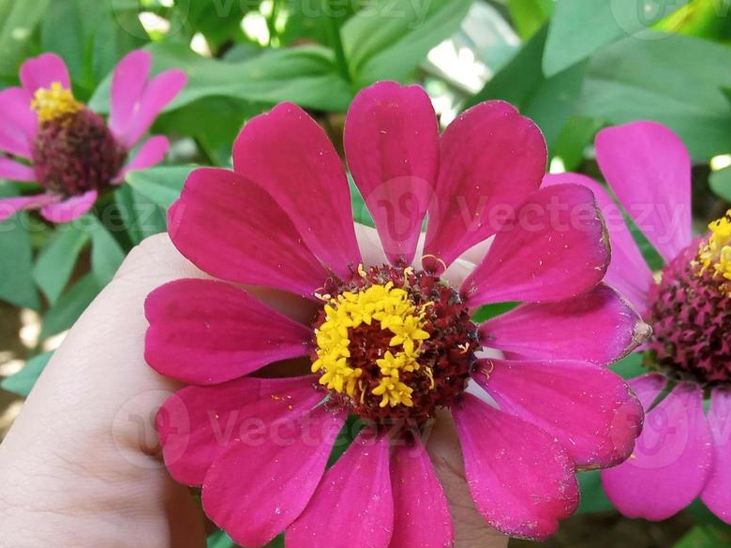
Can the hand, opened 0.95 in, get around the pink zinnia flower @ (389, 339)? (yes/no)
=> No.
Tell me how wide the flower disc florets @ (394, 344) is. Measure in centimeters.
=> It's about 2.0 cm across.
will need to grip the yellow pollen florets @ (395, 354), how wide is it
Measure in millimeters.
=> Best guess: 14 mm.
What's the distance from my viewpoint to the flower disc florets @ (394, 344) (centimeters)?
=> 16.0 cm or so.
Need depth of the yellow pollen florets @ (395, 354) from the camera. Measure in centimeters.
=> Its depth is about 16.0 cm.
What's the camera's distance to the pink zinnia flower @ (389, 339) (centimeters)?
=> I'd say 16.1 cm.
